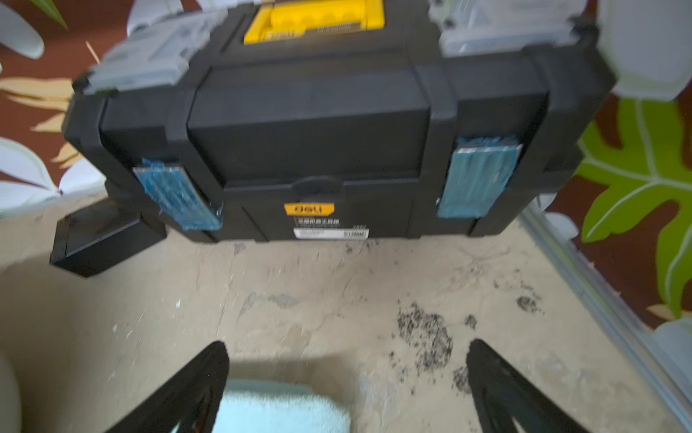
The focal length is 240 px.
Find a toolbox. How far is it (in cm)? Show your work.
Position in the image: (282, 121)
Endpoints: (63, 125), (594, 114)
Span in pixels = sqrt((594 - 63)^2 + (125 - 114)^2) = 531 px
Real span ≈ 37.7 cm
Depth = focal length * real span / span in pixels = 240 * 37.7 / 531 = 17.0 cm
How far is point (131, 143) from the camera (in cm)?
18.7
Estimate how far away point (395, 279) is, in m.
0.271
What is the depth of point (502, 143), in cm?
17.0
